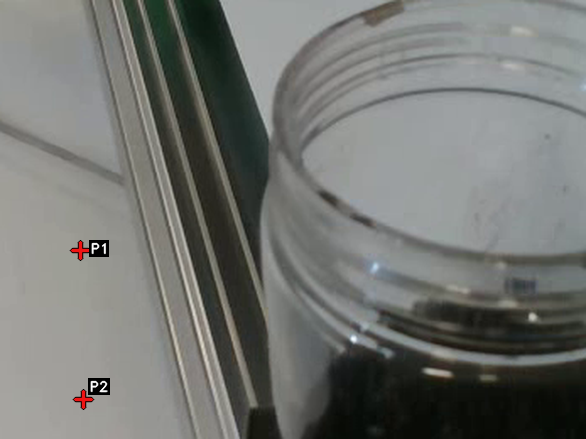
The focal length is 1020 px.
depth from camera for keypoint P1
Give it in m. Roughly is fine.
about 0.74 meters
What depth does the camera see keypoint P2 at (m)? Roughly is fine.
about 0.66 meters
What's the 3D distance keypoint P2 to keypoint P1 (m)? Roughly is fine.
about 0.13 meters
